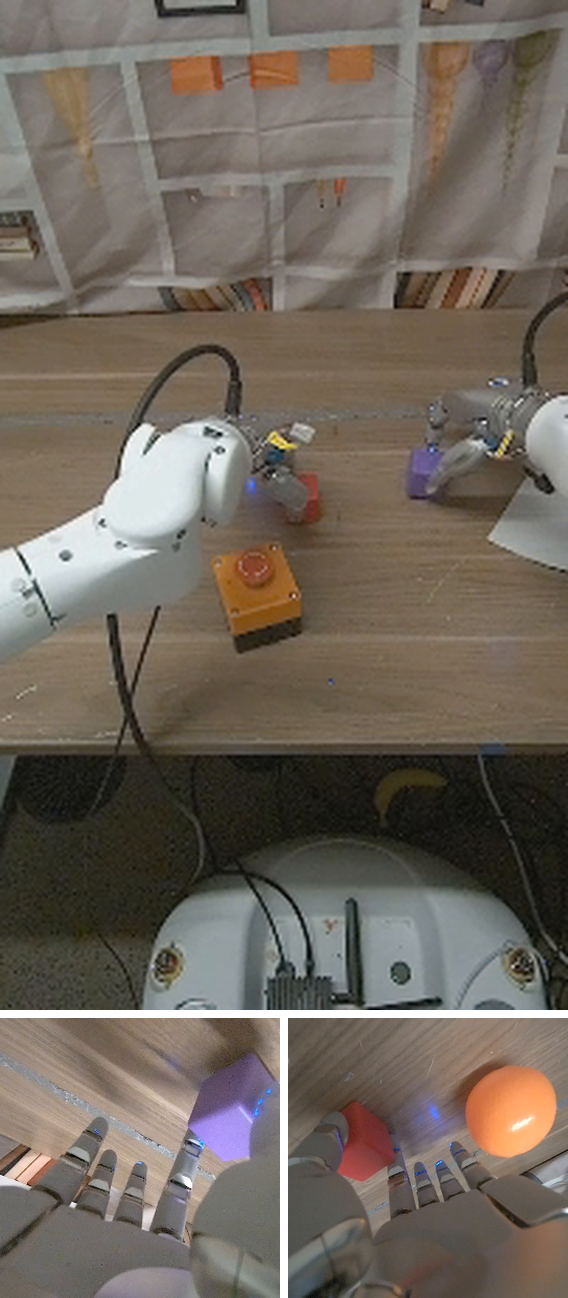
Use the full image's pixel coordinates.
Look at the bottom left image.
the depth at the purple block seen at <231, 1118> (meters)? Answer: 0.123 m
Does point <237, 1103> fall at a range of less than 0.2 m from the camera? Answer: Yes
